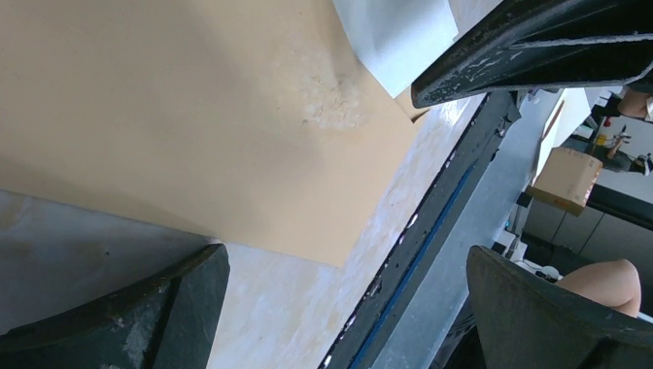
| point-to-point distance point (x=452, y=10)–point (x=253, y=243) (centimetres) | 16.9 |
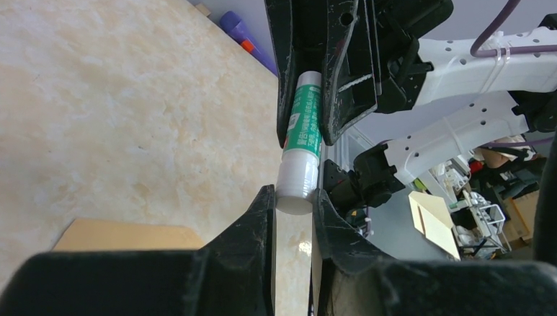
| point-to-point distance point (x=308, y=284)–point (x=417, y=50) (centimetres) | 35.2 |
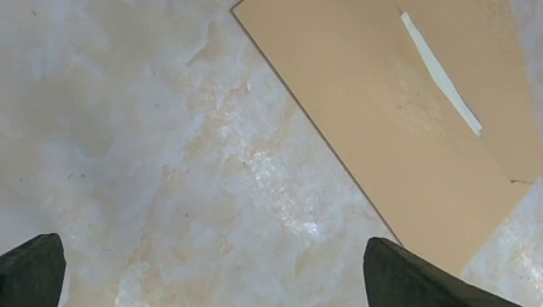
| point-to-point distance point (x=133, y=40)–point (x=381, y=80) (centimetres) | 15.2 |
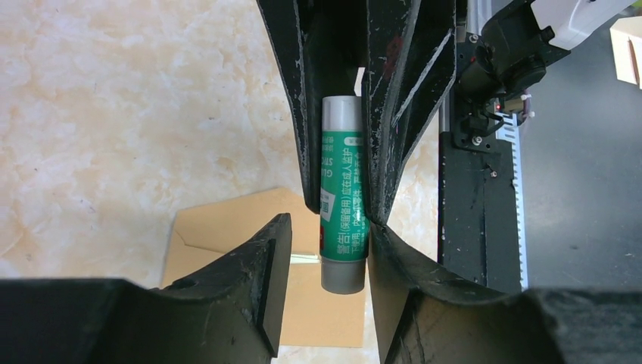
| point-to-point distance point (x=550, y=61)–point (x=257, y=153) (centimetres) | 35.0 |
